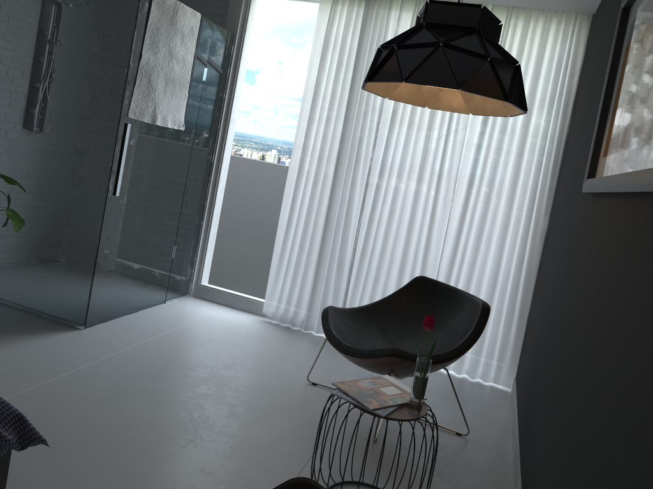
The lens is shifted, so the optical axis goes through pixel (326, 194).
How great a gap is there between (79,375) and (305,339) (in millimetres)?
1618

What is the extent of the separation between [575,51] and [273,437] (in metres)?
2.93

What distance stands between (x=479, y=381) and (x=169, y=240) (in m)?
2.38

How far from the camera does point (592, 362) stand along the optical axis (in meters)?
1.48

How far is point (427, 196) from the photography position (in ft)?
12.7

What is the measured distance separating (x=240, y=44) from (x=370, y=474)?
3217 millimetres

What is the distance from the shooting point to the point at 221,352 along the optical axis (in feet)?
11.3

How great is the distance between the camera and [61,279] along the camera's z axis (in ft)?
11.3

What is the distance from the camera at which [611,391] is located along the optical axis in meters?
1.22

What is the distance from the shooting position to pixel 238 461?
2.30m

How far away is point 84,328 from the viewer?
11.2ft

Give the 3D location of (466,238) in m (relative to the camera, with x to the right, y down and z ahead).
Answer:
(0.95, 0.30, 3.80)

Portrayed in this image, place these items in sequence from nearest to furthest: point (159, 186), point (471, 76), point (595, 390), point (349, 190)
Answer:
point (595, 390) → point (471, 76) → point (159, 186) → point (349, 190)

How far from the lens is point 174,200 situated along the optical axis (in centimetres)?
405

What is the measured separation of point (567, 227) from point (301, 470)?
160 centimetres

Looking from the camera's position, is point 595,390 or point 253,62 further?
point 253,62

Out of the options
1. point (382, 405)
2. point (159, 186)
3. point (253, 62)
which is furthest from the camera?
point (253, 62)

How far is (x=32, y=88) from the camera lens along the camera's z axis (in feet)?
11.5

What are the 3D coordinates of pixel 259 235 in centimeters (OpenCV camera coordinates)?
(-52, 32, 441)

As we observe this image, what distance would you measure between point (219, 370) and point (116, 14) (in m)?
2.16

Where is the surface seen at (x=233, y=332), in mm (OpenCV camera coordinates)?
(-636, 945, 3858)

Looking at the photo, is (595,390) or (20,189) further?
(20,189)
